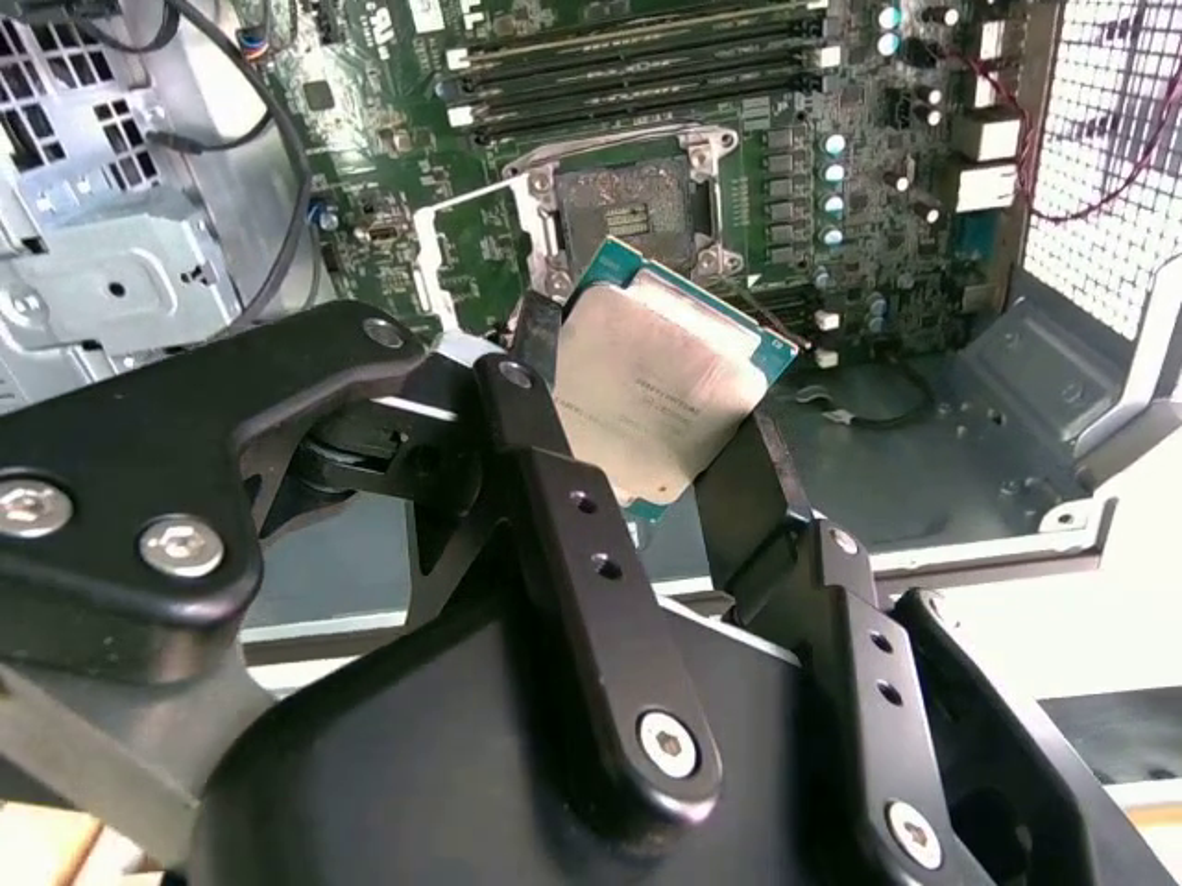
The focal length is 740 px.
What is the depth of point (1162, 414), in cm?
22.9
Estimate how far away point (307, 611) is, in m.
0.270
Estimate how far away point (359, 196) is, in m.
0.328
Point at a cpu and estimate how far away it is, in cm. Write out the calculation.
Position in the image: (656, 388)
Opposite edges: (557, 334), (730, 438)
Size in the image = √((730 − 557)² + (438 − 334)²) = 202 px
True size ≈ 4.2 cm
Distance from the camera = focal length × true size / size in the image = 740 × 4.2 / 202 = 15.4 cm
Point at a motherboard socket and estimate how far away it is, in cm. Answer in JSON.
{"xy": [628, 207], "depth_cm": 32.9}
